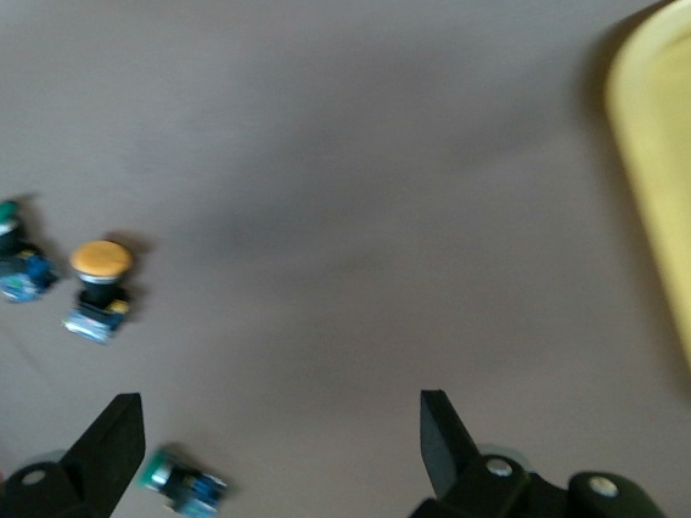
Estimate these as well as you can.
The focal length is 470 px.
Is the yellow tray at pixel (655, 73) to the left or right of the yellow button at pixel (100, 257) in the image? -> right
Down or up — which way should the gripper shift in the frame to approach the yellow tray at pixel (655, 73)? -> up
With the yellow tray at pixel (655, 73) as the fixed target, is the yellow button moved down or up in the image? -> up
Which way does the yellow tray at pixel (655, 73) need to move relative to the camera to reach the yellow button, farther or closer? -> farther
